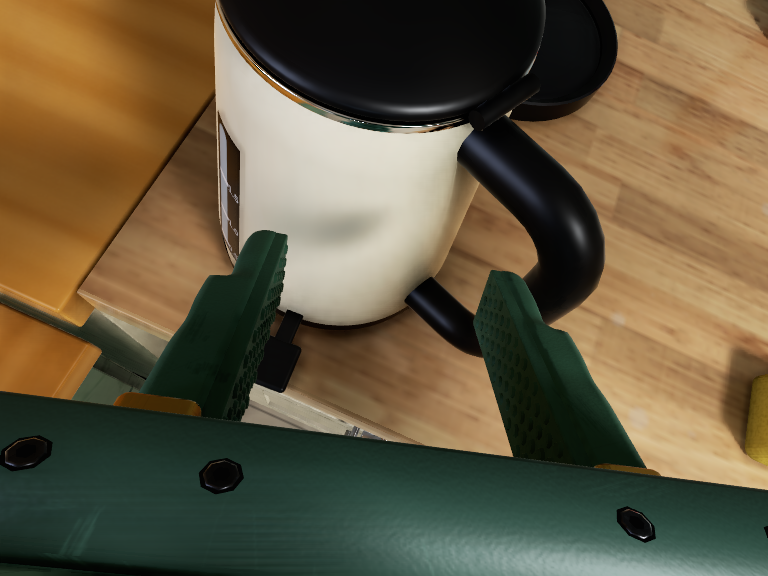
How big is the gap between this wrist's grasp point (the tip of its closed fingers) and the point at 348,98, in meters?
0.057

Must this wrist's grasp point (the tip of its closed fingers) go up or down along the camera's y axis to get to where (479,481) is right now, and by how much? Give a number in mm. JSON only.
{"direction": "down", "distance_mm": 27}

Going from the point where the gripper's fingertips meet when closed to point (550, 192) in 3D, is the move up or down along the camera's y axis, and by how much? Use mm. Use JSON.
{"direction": "up", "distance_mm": 30}

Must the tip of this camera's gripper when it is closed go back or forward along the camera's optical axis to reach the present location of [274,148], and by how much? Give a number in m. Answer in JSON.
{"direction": "forward", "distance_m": 0.034}

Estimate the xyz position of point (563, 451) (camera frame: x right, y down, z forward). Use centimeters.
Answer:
(3.3, 3.0, 9.2)

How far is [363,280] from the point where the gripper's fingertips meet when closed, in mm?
111

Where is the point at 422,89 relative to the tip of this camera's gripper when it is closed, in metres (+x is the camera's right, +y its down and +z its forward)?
(0.012, -0.060, 0.006)

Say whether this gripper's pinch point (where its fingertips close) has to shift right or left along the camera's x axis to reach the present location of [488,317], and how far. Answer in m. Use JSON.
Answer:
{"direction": "right", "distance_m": 0.029}

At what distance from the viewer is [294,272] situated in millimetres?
264

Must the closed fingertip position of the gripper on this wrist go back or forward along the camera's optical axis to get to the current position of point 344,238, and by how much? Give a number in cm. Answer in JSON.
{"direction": "forward", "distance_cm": 7.1}

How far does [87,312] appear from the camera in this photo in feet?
1.129

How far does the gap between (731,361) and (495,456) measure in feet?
1.329

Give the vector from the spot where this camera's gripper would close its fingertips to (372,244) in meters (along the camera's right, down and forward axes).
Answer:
(-0.006, -0.018, 0.077)

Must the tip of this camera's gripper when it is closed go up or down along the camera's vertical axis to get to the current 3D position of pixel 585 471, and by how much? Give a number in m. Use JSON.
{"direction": "down", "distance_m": 0.027}

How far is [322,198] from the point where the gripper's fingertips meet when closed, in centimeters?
6.3

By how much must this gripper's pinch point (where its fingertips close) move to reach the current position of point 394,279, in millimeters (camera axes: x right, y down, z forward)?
(5, -2, 120)

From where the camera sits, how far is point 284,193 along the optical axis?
0.207 m

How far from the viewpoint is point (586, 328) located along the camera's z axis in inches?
14.63

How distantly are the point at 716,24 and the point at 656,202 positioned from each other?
0.786 ft

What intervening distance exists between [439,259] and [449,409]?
0.105 m
